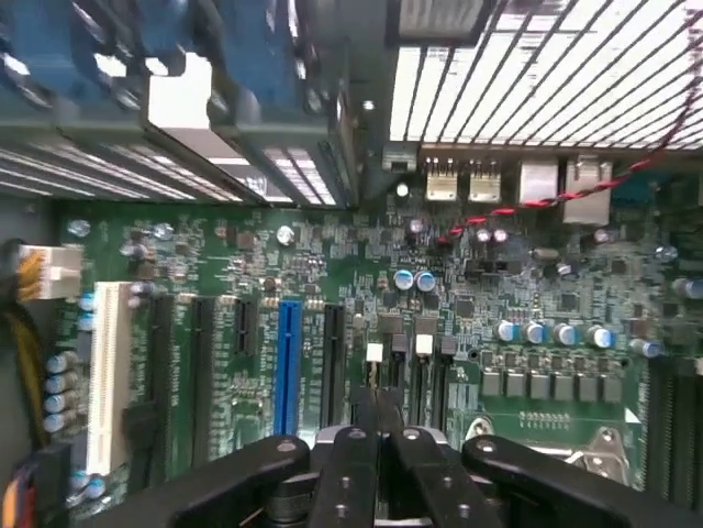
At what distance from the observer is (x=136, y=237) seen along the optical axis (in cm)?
20.7

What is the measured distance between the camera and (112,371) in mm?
193

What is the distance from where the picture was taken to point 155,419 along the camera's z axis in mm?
189

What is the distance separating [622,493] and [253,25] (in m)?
0.11

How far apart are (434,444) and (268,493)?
40mm

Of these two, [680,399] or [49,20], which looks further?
[680,399]

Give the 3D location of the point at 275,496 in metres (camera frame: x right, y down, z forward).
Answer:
(-0.016, 0.049, 0.092)

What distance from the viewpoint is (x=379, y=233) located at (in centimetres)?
20.0

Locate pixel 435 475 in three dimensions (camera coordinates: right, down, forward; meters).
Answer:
(0.017, 0.042, 0.087)

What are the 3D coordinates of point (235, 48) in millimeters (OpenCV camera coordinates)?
(-21, -40, 78)

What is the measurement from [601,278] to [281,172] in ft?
0.50

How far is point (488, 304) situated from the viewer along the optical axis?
19.7cm

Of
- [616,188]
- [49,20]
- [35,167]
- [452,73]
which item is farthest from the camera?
[616,188]

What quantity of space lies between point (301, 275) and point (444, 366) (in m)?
0.08

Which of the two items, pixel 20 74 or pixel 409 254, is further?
pixel 409 254

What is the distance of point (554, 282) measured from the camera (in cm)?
19.5

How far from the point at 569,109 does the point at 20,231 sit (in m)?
0.23

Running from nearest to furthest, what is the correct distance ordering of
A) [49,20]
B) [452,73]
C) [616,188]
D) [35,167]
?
[49,20] → [452,73] → [35,167] → [616,188]

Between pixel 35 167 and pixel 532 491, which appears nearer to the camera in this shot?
pixel 532 491

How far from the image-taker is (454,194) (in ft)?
0.60

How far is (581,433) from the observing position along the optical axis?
7.59 inches

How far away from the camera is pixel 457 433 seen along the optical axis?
0.20 metres
